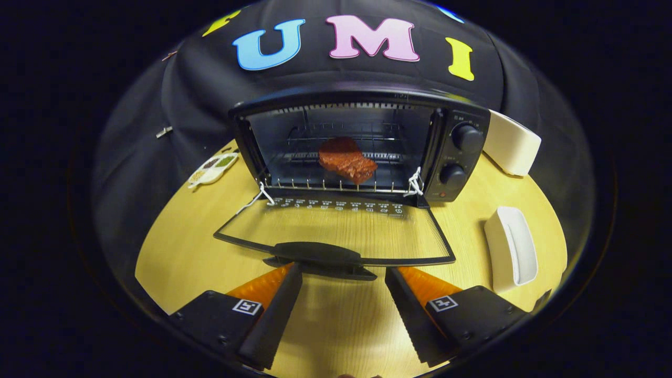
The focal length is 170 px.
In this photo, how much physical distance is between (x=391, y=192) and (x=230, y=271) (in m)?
0.28

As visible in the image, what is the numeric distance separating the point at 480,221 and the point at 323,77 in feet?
2.35

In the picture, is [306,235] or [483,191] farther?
[483,191]

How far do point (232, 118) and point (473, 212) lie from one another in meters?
0.41

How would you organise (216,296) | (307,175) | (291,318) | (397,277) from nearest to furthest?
(216,296), (397,277), (291,318), (307,175)

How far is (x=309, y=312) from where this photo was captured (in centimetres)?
15.2

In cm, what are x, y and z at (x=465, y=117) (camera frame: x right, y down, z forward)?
(14.2, -10.3, 13.7)

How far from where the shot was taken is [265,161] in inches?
9.73

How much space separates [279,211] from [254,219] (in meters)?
0.05

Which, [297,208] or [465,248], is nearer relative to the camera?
[465,248]

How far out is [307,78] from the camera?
512 millimetres

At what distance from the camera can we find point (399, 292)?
9.9cm

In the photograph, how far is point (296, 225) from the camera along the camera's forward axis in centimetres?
24.5

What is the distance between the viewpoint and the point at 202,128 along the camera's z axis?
1.927 feet

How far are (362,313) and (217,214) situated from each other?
32.6 centimetres

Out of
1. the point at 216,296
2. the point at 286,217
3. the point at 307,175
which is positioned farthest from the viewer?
the point at 307,175

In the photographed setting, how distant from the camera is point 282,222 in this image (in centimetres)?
25.0

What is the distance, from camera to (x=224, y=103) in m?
0.53

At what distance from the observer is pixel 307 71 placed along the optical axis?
48.6 cm

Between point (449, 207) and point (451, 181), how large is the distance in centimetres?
7.5

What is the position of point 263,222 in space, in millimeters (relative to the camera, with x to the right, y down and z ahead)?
(-123, 49, 253)

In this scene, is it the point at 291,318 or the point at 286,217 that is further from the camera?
the point at 286,217

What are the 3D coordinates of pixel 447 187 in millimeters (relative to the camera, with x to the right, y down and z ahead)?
(148, -14, 206)
